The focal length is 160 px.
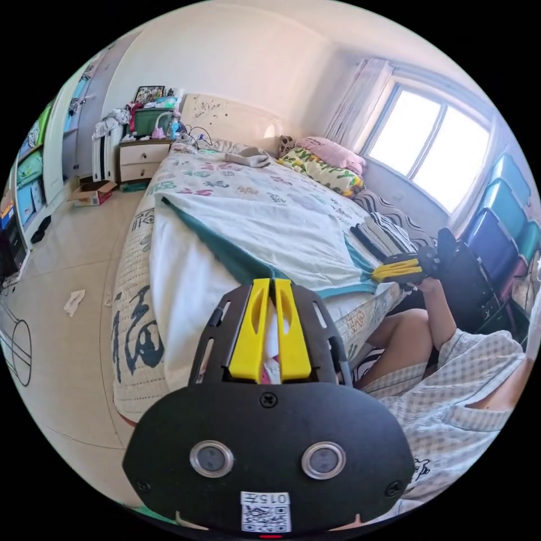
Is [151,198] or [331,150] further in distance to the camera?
[331,150]

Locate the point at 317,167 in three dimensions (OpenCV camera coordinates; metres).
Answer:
(0.513, -1.245, 1.538)

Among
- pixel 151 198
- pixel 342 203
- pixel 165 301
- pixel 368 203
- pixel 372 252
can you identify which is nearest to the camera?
pixel 165 301

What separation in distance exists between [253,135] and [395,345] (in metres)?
2.788

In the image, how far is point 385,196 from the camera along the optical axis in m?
1.531

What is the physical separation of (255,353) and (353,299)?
0.297m

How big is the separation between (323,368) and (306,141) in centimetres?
253.6

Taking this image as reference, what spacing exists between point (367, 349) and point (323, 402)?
955 millimetres

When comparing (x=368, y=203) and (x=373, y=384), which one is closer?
(x=373, y=384)

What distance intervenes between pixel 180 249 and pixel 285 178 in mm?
964

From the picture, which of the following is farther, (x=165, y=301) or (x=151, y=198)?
(x=151, y=198)

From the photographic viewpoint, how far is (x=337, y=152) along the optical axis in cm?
146.2

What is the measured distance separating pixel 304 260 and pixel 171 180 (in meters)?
0.568

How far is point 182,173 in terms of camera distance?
530 mm

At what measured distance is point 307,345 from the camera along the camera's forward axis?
7.1cm

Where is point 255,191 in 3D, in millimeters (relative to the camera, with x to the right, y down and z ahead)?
(-69, -323, 557)

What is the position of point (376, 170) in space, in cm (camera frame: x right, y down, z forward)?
(137.5, -138.8, 154.7)

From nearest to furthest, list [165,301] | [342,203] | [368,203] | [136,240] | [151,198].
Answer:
[165,301] < [136,240] < [151,198] < [342,203] < [368,203]

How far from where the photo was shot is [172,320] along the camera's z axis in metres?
0.149

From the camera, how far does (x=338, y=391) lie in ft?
0.150

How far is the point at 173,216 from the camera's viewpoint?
270 millimetres

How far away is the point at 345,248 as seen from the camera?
17.49 inches

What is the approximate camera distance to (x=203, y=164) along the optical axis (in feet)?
2.274
